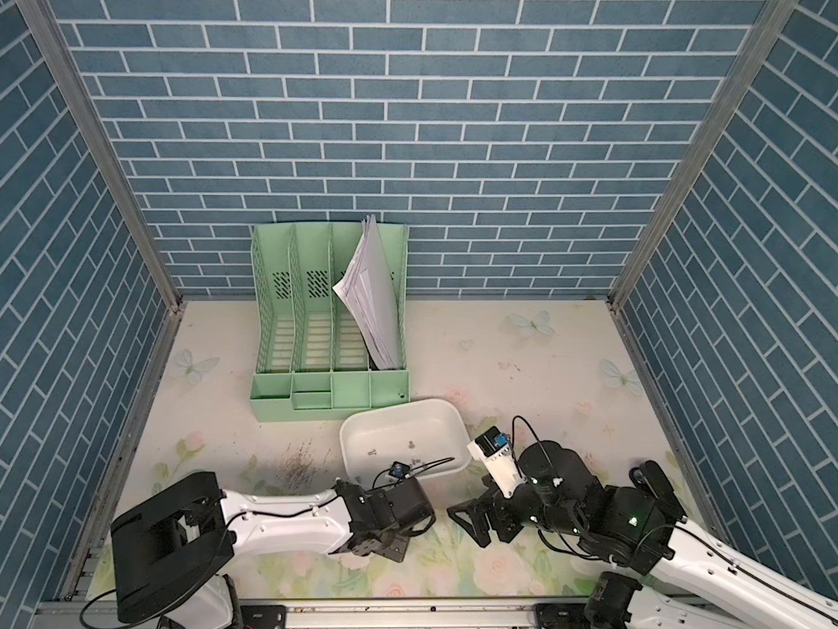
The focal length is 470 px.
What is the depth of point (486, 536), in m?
0.656
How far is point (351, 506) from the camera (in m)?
0.604
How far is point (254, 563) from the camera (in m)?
0.820
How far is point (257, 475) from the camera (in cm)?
91.8
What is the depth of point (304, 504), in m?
0.550
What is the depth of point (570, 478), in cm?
53.8
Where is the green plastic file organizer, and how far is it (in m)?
(311, 358), 1.104 m
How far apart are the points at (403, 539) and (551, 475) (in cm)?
30.4
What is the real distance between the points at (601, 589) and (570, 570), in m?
0.143
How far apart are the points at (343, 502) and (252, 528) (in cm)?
15.0
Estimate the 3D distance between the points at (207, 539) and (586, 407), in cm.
86.0
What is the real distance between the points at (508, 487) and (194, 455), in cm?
63.0
